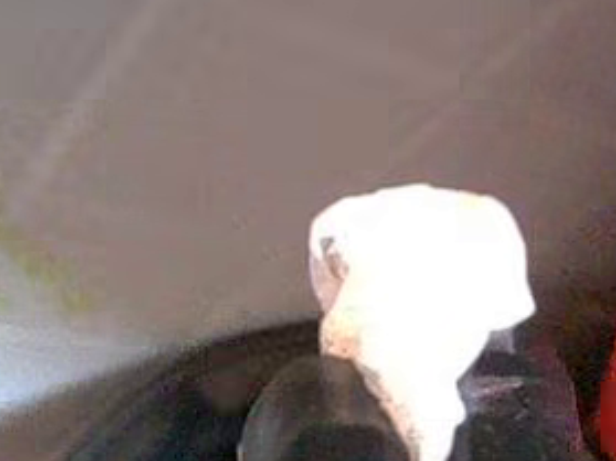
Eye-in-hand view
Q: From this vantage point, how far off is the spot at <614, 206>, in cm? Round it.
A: 36 centimeters
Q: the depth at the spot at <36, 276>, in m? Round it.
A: 0.35 meters
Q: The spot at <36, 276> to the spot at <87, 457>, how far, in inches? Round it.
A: 4 inches
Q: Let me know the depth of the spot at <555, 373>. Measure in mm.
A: 81 millimeters
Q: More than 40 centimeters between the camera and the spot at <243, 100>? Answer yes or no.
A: no
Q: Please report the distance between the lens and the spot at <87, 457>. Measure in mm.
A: 413 millimeters
